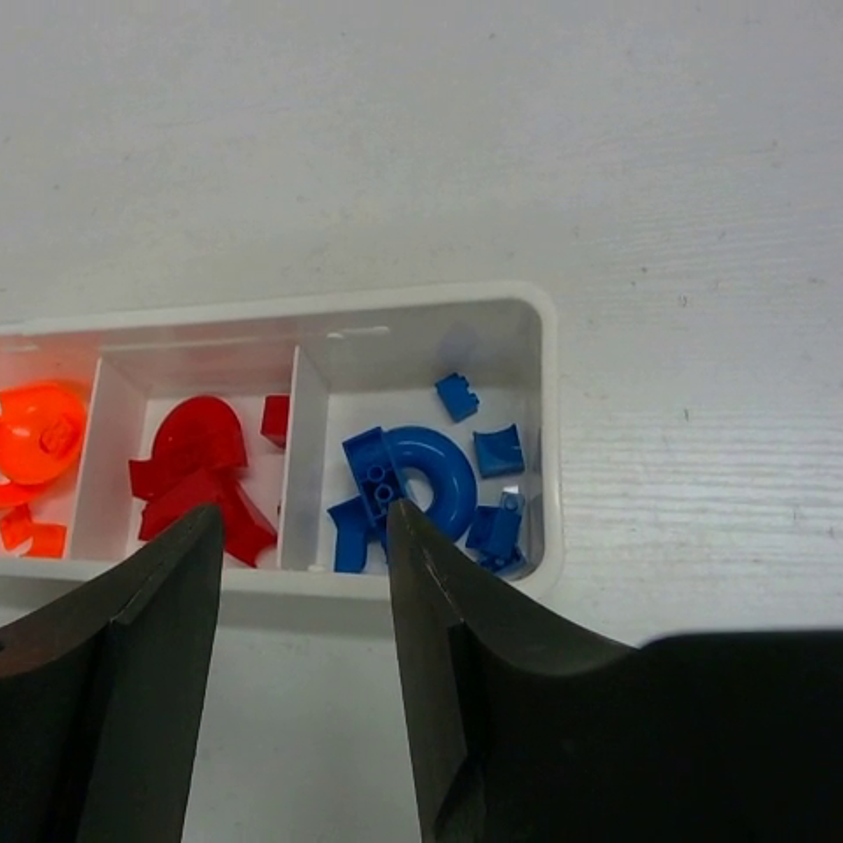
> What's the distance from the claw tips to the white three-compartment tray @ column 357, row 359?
4.8in, roughly.
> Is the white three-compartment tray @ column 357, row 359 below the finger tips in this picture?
No.
